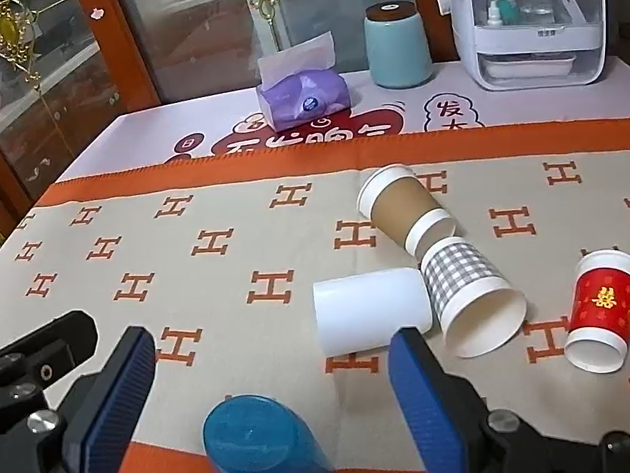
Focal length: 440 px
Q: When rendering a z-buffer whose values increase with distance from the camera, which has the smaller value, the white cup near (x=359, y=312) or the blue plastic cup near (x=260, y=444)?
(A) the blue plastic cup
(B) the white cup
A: A
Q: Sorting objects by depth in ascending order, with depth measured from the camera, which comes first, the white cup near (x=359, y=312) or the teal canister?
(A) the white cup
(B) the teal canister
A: A
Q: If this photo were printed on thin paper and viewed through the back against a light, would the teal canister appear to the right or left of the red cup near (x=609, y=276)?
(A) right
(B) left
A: A
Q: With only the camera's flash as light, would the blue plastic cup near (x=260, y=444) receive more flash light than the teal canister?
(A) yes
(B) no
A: A
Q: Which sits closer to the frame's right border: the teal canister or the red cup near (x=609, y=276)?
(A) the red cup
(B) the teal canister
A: A
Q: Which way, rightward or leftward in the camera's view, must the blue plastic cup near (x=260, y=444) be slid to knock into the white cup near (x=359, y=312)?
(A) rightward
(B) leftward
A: A
